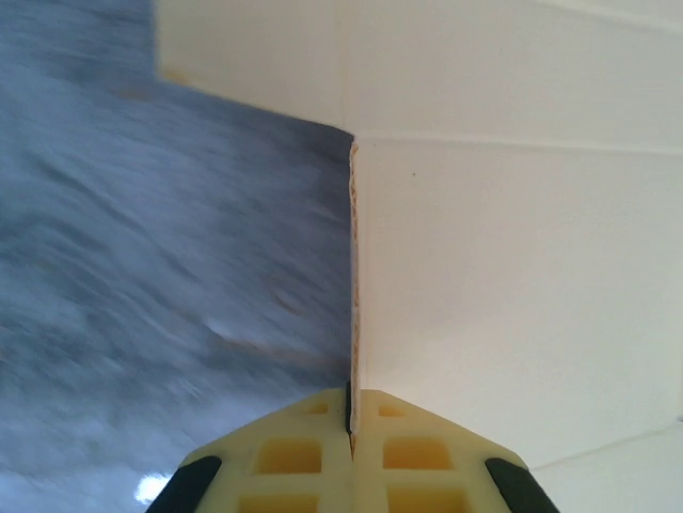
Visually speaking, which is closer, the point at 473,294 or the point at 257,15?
the point at 257,15

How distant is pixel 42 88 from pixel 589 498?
234 millimetres

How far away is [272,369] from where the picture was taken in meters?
0.13

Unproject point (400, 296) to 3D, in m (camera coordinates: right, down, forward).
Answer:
(0.018, 0.013, 0.140)

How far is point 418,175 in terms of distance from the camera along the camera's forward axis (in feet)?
0.45

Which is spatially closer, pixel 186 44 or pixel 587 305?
pixel 186 44

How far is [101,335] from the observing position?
0.12 metres

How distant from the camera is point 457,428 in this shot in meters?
0.07

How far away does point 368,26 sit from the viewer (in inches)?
5.18

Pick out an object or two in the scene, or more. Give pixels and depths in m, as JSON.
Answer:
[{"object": "sheet", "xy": [512, 267], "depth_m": 0.148}]

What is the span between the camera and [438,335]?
5.66 inches

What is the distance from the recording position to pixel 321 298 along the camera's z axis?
135 millimetres

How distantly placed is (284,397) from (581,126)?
14.0 cm

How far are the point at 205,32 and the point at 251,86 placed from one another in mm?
20

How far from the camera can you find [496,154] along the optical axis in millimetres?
143

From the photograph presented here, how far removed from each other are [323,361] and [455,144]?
0.08 metres

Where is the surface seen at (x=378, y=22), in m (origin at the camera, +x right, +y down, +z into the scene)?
(0.010, -0.074, 0.132)
